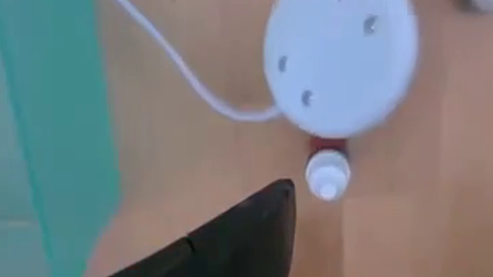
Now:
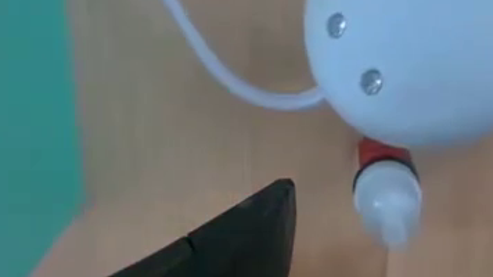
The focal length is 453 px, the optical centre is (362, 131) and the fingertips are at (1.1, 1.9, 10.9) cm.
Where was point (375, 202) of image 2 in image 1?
[318, 176]
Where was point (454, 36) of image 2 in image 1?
[352, 66]
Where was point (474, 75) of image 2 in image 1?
[366, 89]
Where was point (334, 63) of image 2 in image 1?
[284, 88]
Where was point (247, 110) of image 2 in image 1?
[230, 123]
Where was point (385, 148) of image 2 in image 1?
[326, 142]
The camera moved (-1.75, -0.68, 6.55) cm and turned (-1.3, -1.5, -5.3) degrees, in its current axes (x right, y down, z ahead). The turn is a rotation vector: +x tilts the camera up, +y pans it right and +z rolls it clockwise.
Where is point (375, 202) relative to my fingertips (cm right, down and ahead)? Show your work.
Match in image 1: (318, 176)
Lens distortion: small
Without the rotation = (318, 176) rotated by (1.3, 1.5, 5.3) degrees = (327, 162)
Disparity in x = 327 - 375 = -48 px
Pixels from centre = 327 - 362 = -35 px
Depth = (focal length · move right - pixels from centre · move ahead) / disparity = (453 · (-1.75) - (-35) · 6.55) / (-48) = (-792.75 - (-229.25)) / (-48) = -563.5 / (-48) = 11.7 cm
Right of the camera = (x - centre x) · depth / focal length = (375 - 362) · 11.7 / 453 = 0.3 cm
Down from the camera = (y - centre y) · depth / focal length = (202 - 131) · 11.7 / 453 = 1.8 cm
Offset = (right, down, depth) - fingertips = (0.3, 1.8, 11.7) - (1.1, 1.9, 10.9) = (-0.8, -0.1, 0.8) cm
Between the fingers? maybe
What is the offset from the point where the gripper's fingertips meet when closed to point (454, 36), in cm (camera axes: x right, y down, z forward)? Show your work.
Match in image 1: (352, 66)
Lens distortion: small
Without the rotation = (352, 66) rotated by (1.3, 1.5, 5.3) degrees = (370, 55)
Disparity in x = 370 - 454 = -84 px
Pixels from centre = 370 - 362 = 8 px
Depth = (focal length · move right - pixels from centre · move ahead) / disparity = (453 · (-1.75) - 8 · 6.55) / (-84) = (-792.75 - 52.4) / (-84) = -845.15 / (-84) = 10.1 cm
Right of the camera = (x - centre x) · depth / focal length = (454 - 362) · 10.1 / 453 = 2.1 cm
Down from the camera = (y - centre y) · depth / focal length = (36 - 131) · 10.1 / 453 = -2.1 cm
Offset = (right, down, depth) - fingertips = (2.1, -2.1, 10.1) - (1.1, 1.9, 10.9) = (1.0, -4.0, -0.8) cm
Between the fingers? no
